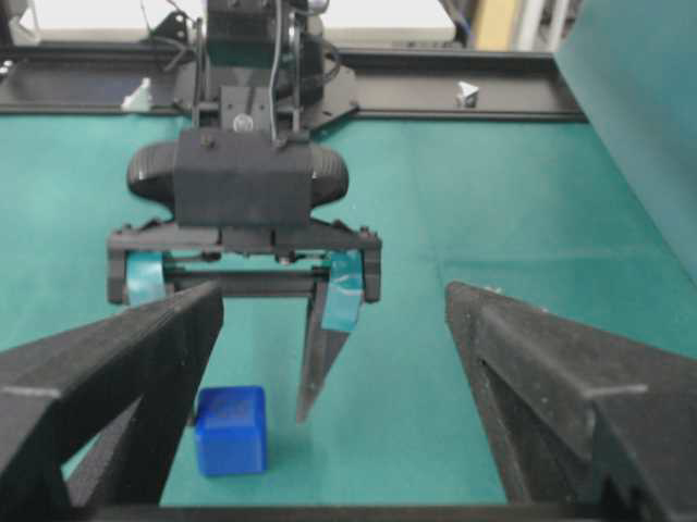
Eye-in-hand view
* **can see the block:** Yes.
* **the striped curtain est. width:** Striped curtain not visible.
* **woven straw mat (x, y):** Not in the image.
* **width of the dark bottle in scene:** Dark bottle not visible.
